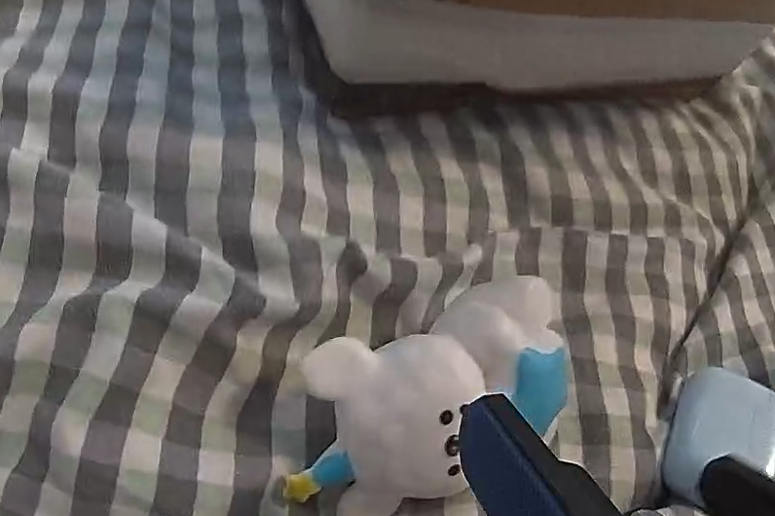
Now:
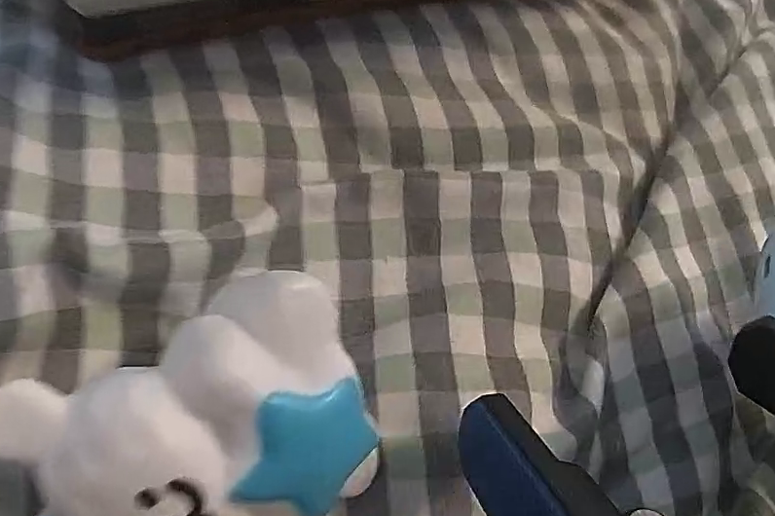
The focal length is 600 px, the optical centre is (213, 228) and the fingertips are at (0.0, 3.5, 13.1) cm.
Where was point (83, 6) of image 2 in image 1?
[348, 74]
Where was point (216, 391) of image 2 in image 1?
[493, 343]
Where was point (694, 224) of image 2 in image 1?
[761, 284]
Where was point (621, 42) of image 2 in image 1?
[710, 141]
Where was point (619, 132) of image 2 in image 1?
[706, 213]
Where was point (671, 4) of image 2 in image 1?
[749, 111]
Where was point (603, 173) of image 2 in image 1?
[694, 243]
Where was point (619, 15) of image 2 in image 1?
[709, 119]
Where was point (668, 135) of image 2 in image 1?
[742, 217]
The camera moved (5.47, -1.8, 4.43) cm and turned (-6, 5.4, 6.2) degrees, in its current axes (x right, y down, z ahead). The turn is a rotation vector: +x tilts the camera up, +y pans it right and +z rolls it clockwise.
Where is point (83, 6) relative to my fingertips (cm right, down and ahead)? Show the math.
Same point in image 1: (348, 74)
Lens distortion: too large to triangulate
Depth: about 14.4 cm
Right of the camera: about -3.3 cm
Down from the camera: about -5.7 cm
Offset = (right, down, depth) - fingertips = (-3.3, -5.7, 14.4) - (0.0, 3.5, 13.1) = (-3.3, -9.2, 1.3) cm
Would closing now pinch that exact spot? no
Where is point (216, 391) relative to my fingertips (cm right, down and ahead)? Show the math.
Same point in image 1: (493, 343)
Lens distortion: too large to triangulate
Depth: about 9.4 cm
Right of the camera = (x - centre x) * depth / focal length = (216 - 213) * 9.4 / 600 = 0.0 cm
Down from the camera = (y - centre y) * depth / focal length = (391 - 228) * 9.4 / 600 = 2.6 cm
Offset = (right, down, depth) - fingertips = (0.0, 2.6, 9.4) - (0.0, 3.5, 13.1) = (0.0, -0.9, -3.7) cm
Would closing now pinch that exact spot? maybe
